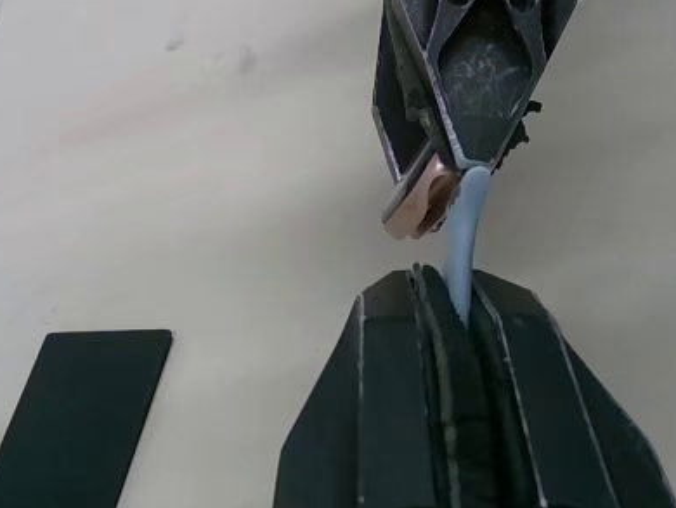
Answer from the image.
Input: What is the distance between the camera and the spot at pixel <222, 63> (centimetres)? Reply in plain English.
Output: From the lens, the spot at pixel <222, 63> is about 29.0 cm away.
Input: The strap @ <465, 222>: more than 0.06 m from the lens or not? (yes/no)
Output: yes
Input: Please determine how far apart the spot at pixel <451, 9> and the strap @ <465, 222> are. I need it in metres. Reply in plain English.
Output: The estimated distance from the strap @ <465, 222> to the spot at pixel <451, 9> is 0.031 m.
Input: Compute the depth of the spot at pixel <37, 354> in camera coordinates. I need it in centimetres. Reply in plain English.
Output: The z-distance from the camera to the spot at pixel <37, 354> is 24.0 cm.
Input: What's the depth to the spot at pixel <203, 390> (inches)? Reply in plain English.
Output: Along the camera's viewing axis, the spot at pixel <203, 390> is 8.1 in out.
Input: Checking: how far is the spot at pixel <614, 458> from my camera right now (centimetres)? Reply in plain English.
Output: Along the camera's viewing axis, the spot at pixel <614, 458> is 5.9 cm out.
